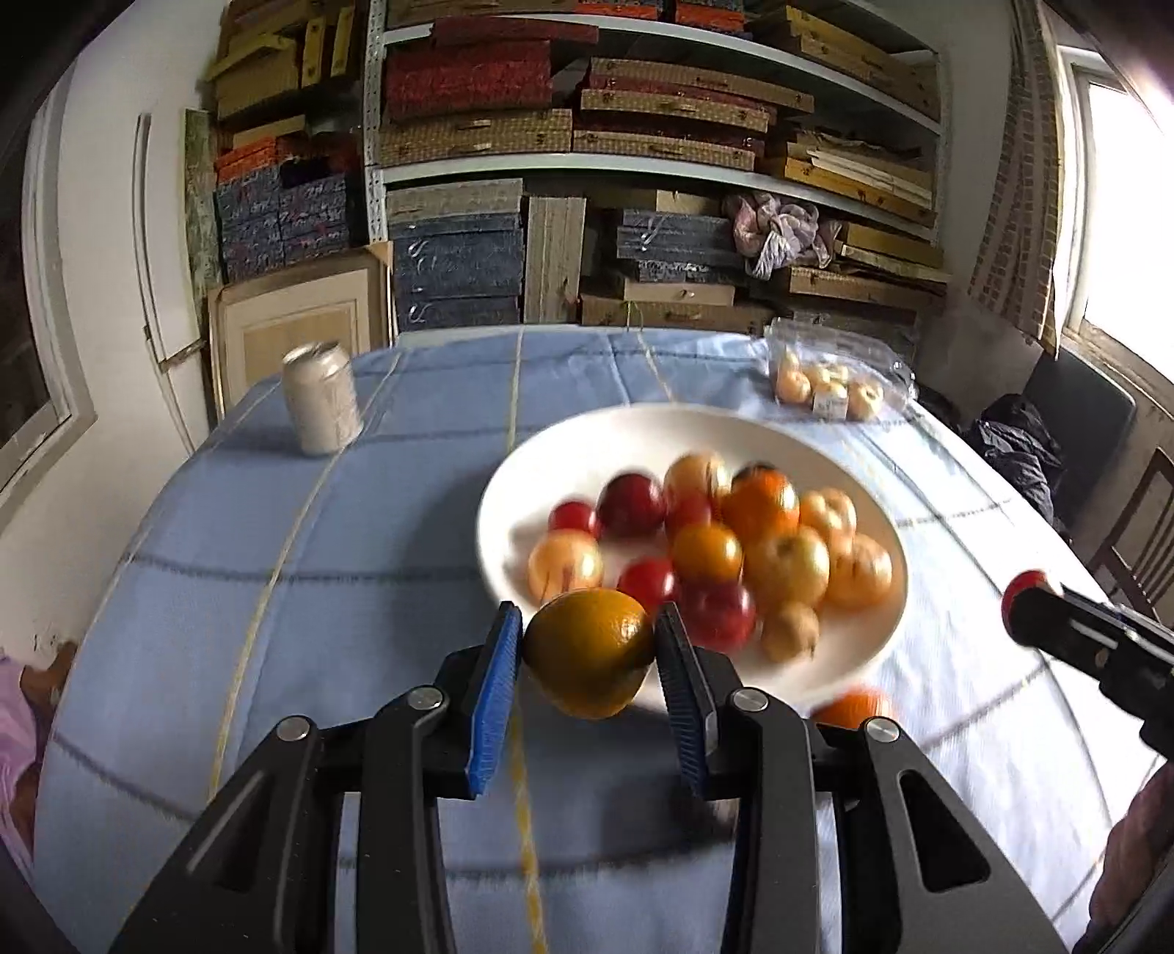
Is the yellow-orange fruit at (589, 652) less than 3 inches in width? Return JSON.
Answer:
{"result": true}
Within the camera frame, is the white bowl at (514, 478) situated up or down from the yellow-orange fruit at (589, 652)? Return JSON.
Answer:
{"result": "up"}
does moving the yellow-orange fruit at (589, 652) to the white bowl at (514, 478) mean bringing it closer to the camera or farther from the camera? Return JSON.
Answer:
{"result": "farther"}
